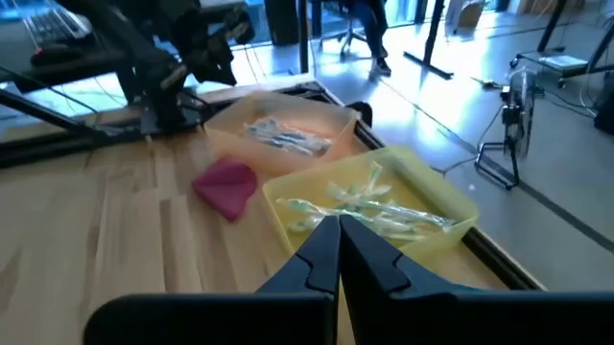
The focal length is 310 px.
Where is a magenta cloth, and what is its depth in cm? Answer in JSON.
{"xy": [224, 185], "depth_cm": 53.9}
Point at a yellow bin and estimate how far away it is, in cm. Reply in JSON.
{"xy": [423, 192], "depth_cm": 50.7}
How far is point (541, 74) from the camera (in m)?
3.143
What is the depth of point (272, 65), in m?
3.379
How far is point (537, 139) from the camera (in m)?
2.267
